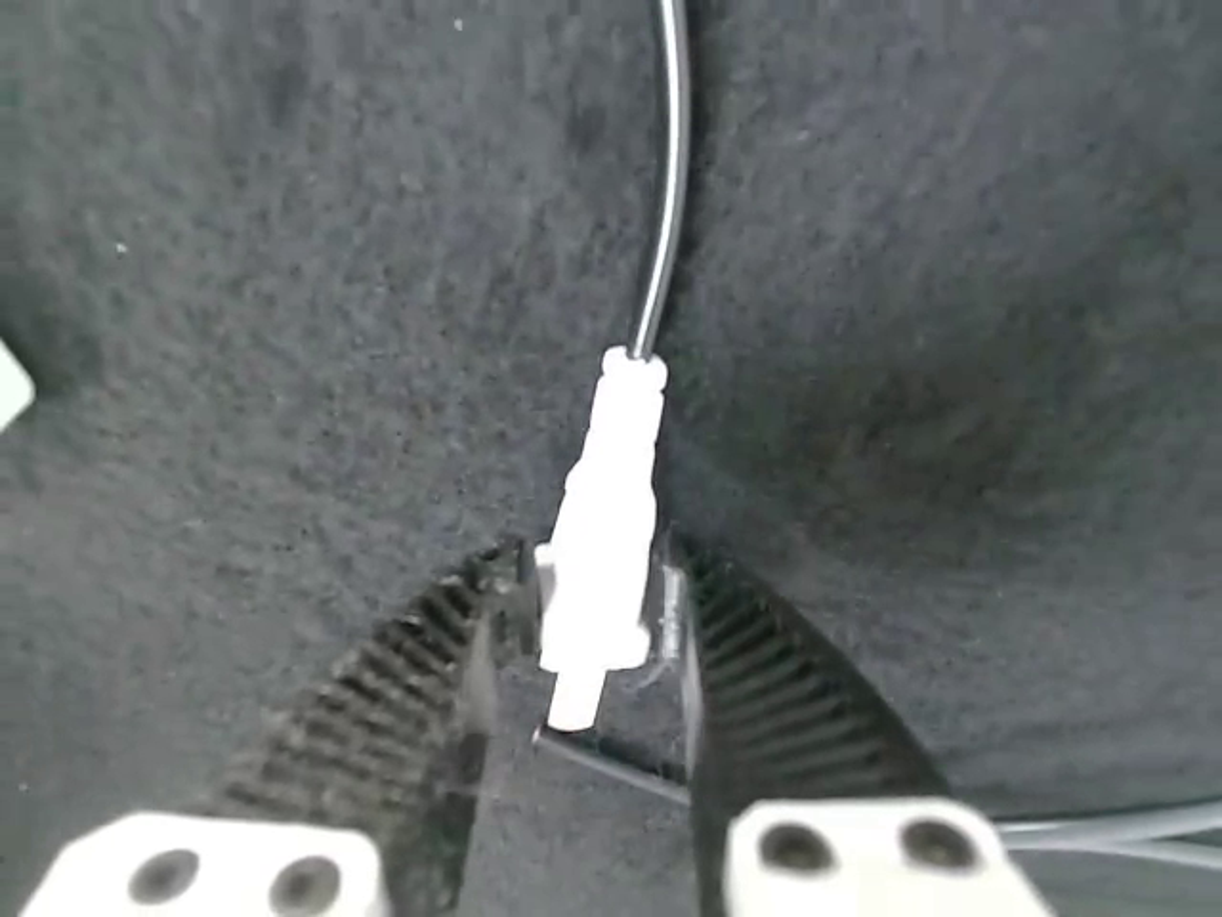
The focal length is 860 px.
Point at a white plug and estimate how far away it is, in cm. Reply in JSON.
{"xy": [592, 562], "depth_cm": 11.3}
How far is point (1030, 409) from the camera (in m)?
0.113
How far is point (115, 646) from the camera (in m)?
0.142
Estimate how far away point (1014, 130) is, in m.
0.095
